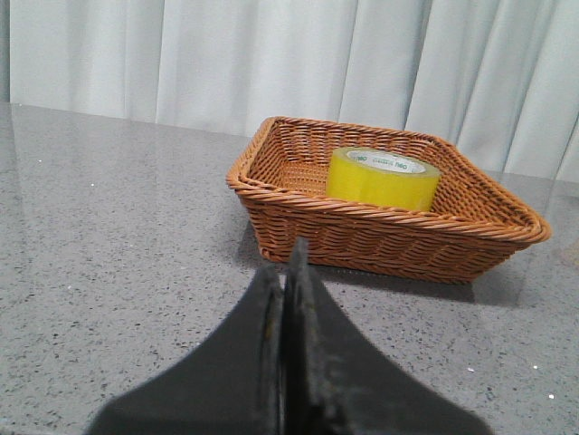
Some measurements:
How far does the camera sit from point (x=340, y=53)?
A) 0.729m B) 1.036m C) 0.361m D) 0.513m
A

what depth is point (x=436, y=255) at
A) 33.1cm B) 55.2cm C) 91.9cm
A

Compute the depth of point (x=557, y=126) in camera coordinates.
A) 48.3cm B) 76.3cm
B

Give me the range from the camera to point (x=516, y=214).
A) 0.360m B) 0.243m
A

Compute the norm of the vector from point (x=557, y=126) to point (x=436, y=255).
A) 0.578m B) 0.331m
A

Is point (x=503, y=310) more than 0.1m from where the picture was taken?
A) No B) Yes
B

